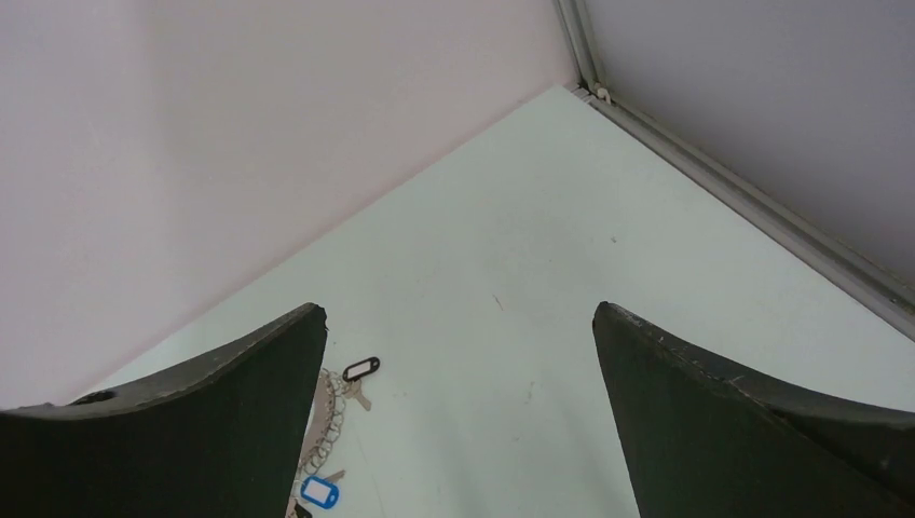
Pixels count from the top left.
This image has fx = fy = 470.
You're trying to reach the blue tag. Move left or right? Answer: Left
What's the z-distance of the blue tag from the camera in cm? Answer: 46.6 cm
